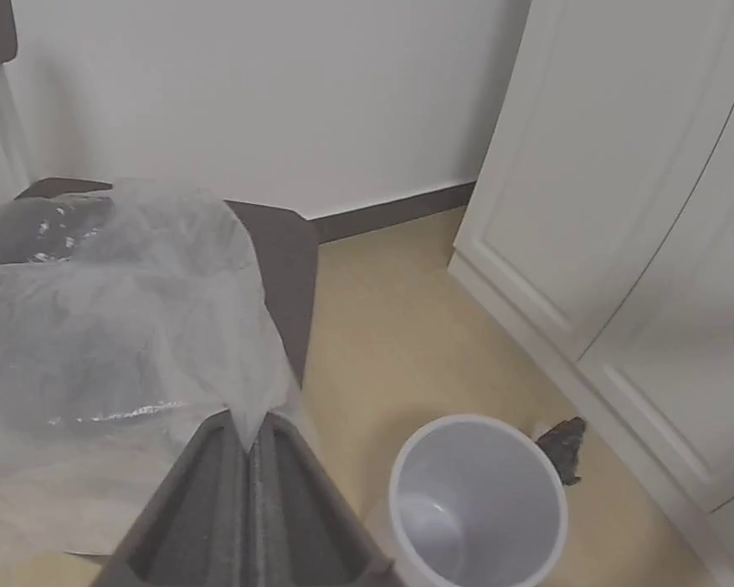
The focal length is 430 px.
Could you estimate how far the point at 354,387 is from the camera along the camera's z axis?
2.843 ft

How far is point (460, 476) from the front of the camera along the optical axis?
0.671m

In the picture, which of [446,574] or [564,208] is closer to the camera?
[446,574]

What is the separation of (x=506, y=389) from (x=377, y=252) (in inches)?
18.25

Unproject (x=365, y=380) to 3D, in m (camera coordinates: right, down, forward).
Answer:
(0.000, 0.171, 0.883)

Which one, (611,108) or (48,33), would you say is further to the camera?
(611,108)

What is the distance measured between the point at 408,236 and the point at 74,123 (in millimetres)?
913

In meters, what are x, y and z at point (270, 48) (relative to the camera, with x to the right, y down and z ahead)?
(-0.157, -0.437, 0.683)

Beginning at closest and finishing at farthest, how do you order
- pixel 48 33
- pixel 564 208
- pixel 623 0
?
pixel 48 33
pixel 623 0
pixel 564 208

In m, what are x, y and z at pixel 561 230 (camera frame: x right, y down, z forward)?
(0.382, -0.109, 0.843)

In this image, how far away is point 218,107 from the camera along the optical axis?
0.705 m

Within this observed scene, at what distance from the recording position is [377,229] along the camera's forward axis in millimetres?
1226

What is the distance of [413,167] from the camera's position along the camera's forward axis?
1145 millimetres

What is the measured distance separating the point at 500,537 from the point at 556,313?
461 millimetres

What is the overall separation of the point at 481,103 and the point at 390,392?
792 mm

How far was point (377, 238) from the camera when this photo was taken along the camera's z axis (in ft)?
3.944

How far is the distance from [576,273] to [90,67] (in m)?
0.946

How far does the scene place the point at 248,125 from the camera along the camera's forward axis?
0.768m

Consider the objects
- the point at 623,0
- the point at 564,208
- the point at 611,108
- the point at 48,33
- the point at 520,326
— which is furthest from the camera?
the point at 520,326

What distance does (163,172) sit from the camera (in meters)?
0.714

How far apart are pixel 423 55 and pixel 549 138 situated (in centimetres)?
34.2

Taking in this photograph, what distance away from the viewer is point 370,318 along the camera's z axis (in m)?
0.999

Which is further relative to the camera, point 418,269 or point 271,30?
point 418,269
